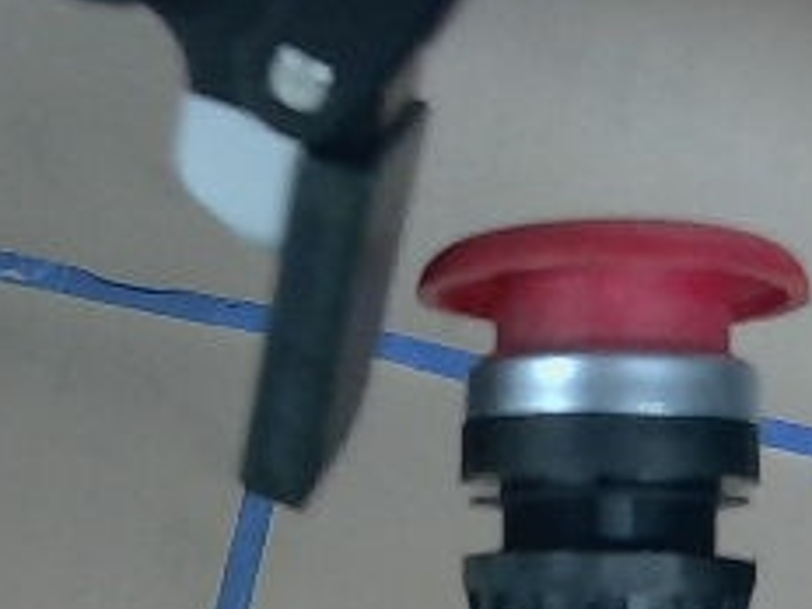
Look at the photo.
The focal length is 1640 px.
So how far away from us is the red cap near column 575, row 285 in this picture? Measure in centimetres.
roughly 14.7 cm
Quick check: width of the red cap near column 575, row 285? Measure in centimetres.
roughly 1.2 cm
